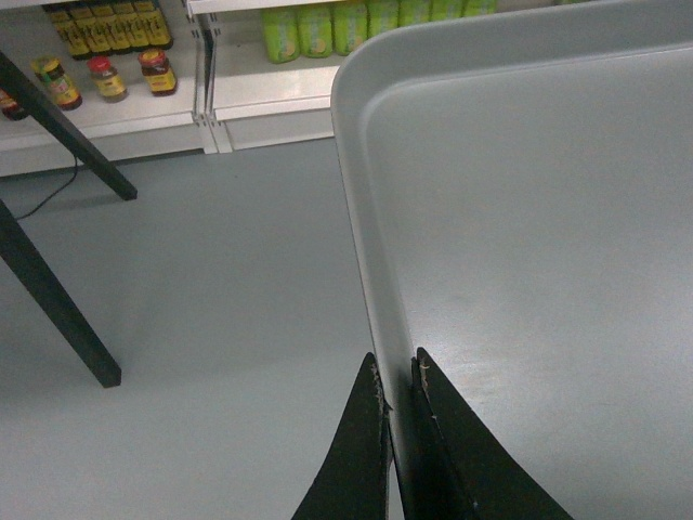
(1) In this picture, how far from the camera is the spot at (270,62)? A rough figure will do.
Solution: ~1313 millimetres
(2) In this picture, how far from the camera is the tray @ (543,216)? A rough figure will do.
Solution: ~124 millimetres
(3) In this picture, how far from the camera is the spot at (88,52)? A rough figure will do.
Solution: ~1336 millimetres
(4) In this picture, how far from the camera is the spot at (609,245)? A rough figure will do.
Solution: ~118 millimetres
